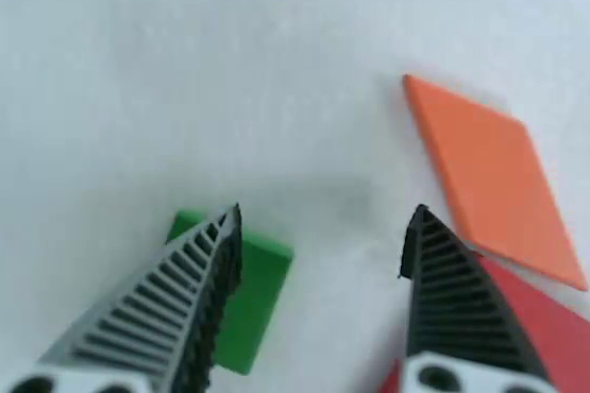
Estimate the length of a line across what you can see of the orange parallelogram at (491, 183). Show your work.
Actual span: about 2.6 cm
Edges: (447, 201), (540, 165)
Span in the image = sqrt((540 - 447)^2 + (201 - 165)^2) = 100 px
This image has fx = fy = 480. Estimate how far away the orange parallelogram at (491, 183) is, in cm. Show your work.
Depth = focal length * actual span / span in the image = 480 * 2.6 / 100 = 12.5 cm
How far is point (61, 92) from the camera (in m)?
0.15
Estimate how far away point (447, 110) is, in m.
0.13
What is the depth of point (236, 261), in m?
0.12
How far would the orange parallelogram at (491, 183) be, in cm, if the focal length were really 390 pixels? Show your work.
Depth = focal length * actual span / span in the image = 390 * 2.6 / 100 = 10.1 cm
